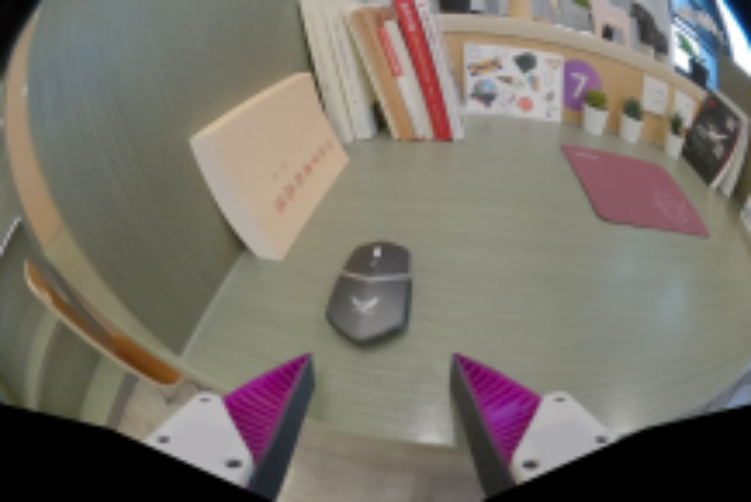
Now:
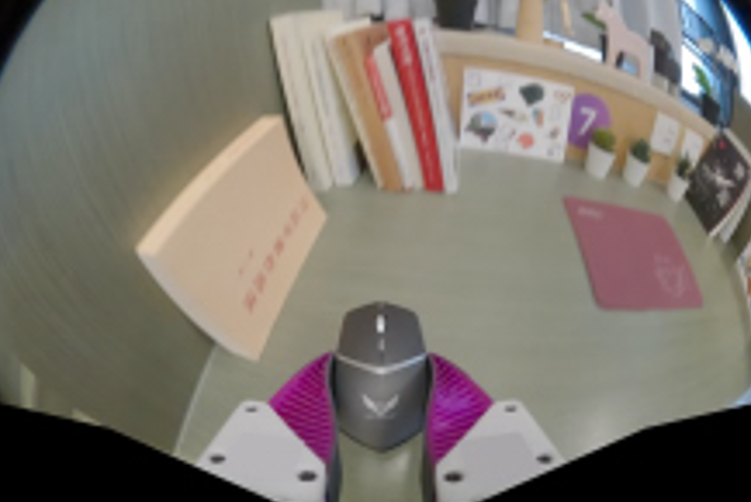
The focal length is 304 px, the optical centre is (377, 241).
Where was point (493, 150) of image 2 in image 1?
[496, 114]
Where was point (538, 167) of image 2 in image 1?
[537, 126]
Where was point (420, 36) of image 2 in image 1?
[420, 8]
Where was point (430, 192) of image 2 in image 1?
[440, 141]
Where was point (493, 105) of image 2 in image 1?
[492, 74]
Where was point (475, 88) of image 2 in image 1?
[475, 59]
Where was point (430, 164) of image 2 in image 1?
[438, 114]
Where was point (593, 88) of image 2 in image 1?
[580, 54]
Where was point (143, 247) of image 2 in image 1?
[196, 137]
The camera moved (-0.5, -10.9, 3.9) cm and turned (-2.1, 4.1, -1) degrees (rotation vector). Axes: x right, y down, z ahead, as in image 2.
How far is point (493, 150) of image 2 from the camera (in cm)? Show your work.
Match in image 1: (496, 114)
Lens distortion: too large to triangulate
Depth by eye ≈ 51.9 cm
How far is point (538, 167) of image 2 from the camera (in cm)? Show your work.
Match in image 1: (537, 126)
Lens distortion: too large to triangulate
Depth by eye ≈ 47.8 cm
